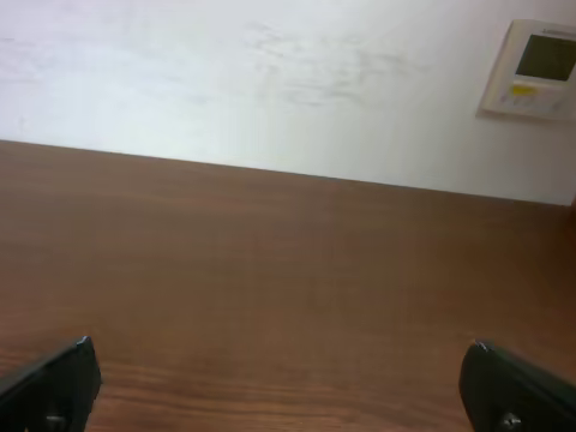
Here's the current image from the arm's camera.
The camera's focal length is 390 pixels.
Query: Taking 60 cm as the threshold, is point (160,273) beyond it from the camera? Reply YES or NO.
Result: NO.
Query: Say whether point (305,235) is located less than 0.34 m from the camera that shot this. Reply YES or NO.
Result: NO.
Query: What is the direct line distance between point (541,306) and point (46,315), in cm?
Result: 48.0 cm.
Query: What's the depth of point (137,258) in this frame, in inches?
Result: 15.3 in.
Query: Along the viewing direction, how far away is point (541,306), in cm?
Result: 41.8 cm.
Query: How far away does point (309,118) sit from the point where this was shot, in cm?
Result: 58.5 cm.
